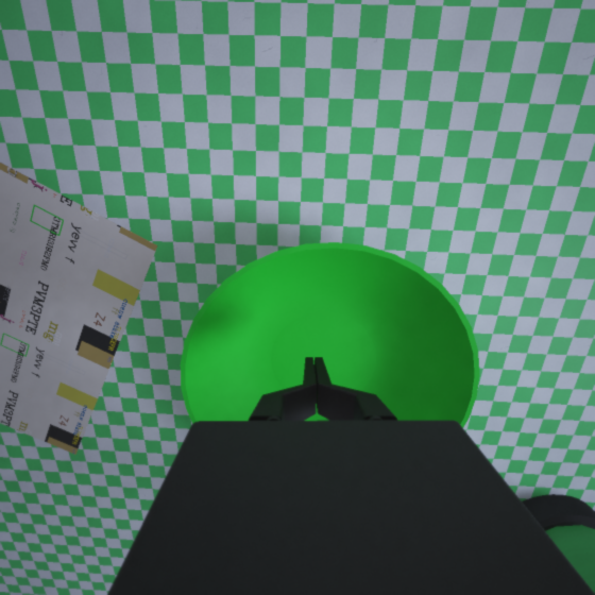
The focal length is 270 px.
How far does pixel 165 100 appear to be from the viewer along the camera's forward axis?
0.16 meters

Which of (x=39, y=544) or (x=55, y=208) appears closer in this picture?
(x=55, y=208)

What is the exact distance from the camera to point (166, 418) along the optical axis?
0.737ft

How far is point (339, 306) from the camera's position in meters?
0.19

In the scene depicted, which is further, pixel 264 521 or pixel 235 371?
pixel 235 371

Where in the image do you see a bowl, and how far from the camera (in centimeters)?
(337, 320), 19.0 centimeters

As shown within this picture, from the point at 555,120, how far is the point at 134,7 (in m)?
0.24

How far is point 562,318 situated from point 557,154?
108 millimetres

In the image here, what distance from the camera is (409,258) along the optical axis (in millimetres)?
180

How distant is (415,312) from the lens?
0.17m

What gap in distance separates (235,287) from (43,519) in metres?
0.33

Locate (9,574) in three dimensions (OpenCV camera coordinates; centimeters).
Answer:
(-31.3, 30.1, 29.3)

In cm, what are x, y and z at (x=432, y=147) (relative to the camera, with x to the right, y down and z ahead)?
(8.0, -8.9, 16.0)

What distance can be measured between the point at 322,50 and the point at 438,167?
0.09 meters

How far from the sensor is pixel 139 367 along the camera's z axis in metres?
0.21

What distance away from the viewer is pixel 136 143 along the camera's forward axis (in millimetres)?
165

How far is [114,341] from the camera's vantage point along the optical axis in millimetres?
205

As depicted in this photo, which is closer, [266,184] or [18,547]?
[266,184]
